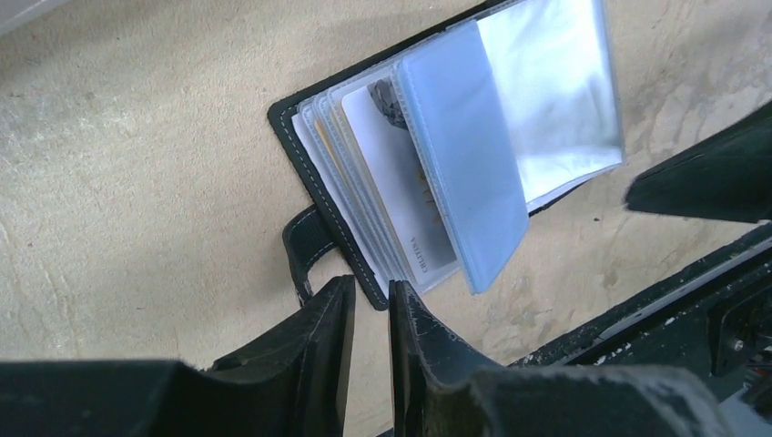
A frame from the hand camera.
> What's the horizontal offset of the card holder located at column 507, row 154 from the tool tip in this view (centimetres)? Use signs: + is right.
5.7
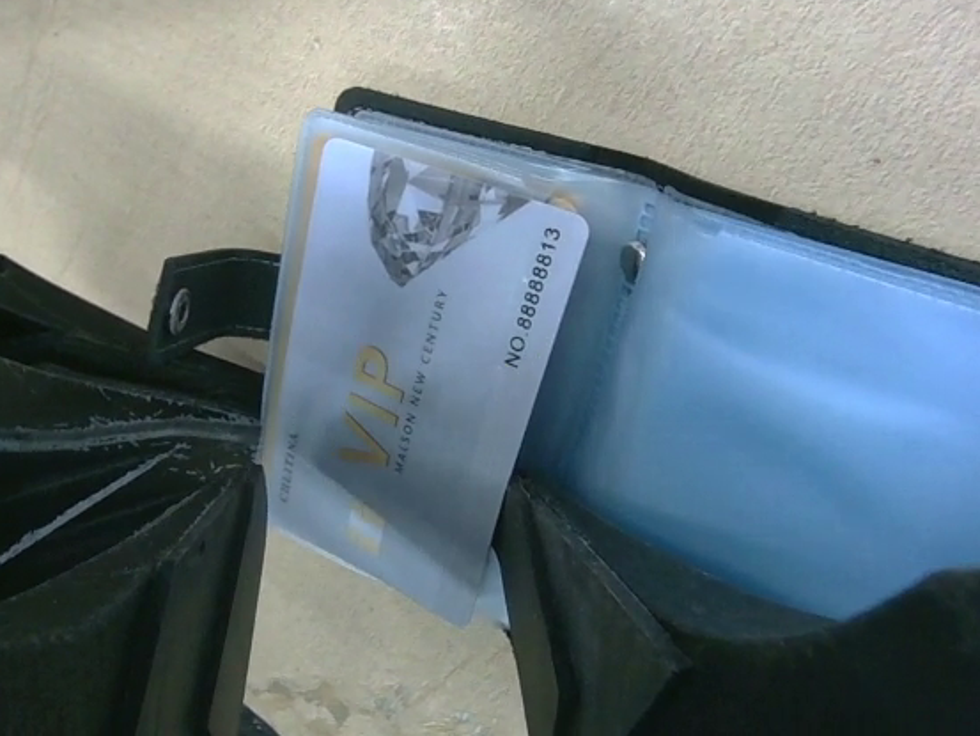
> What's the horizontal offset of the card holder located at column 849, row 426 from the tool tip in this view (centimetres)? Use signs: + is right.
7.0
